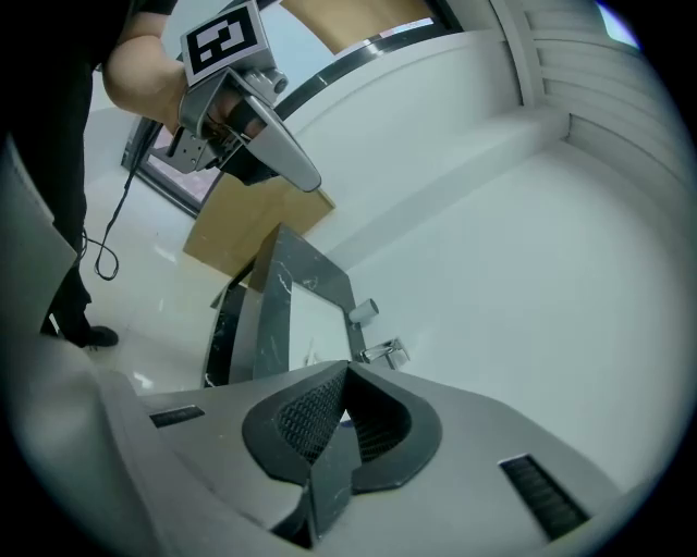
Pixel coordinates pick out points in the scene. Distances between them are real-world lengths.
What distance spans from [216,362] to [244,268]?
68.8 cm

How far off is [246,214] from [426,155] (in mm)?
1355

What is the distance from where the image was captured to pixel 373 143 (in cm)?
92.6

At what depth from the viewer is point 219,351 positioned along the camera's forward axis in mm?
839

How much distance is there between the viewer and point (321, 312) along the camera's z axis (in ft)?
2.347

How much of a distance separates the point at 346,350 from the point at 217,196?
130.5cm

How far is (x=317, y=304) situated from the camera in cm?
72.0

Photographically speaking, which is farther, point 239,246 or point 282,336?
point 239,246

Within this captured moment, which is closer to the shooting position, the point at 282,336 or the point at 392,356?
the point at 282,336

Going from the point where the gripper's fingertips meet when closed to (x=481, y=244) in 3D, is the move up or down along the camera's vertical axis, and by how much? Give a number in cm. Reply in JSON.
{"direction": "up", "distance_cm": 22.7}

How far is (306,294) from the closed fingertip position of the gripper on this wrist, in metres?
0.612

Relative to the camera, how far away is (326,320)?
0.711 m

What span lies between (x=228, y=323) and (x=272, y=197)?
947mm

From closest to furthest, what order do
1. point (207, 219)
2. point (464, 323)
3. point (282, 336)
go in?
point (282, 336)
point (464, 323)
point (207, 219)

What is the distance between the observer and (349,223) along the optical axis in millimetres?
1029

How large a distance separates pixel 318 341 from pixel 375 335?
0.344 metres

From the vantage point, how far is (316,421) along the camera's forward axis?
0.236ft

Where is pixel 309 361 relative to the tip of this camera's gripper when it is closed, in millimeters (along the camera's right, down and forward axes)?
(-121, 233, 417)

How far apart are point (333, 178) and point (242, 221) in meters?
0.757

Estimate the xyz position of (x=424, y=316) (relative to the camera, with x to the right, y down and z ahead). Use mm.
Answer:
(364, 179, 730)

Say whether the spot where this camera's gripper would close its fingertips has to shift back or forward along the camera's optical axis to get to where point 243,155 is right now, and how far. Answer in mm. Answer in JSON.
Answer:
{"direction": "forward", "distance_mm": 23}

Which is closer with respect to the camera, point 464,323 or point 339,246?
point 464,323

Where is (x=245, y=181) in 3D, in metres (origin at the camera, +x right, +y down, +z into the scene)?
(-0.116, -0.111, 0.155)

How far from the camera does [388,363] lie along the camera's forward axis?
2.286 feet

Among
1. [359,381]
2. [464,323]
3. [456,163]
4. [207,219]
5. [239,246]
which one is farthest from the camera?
[239,246]

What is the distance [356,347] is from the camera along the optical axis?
74.7 cm

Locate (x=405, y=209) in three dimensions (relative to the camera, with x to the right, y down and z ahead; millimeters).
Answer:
(337, -399, 883)
